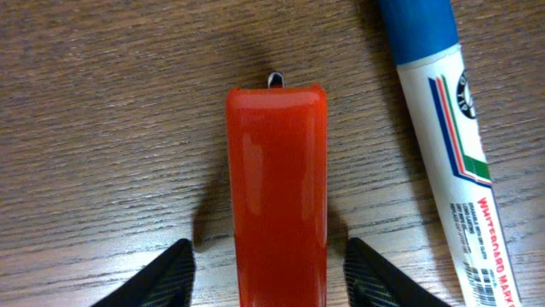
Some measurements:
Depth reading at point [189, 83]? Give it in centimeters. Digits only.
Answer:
8.6
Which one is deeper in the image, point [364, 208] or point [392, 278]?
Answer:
point [364, 208]
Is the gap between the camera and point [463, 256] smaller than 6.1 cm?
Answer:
No
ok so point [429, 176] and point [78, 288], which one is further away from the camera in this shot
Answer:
point [78, 288]
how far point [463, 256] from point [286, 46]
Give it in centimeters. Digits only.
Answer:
8.6
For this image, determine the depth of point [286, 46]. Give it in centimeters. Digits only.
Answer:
8.2
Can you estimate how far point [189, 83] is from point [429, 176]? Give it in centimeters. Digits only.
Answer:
7.9
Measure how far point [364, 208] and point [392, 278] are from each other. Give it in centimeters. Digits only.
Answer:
3.3
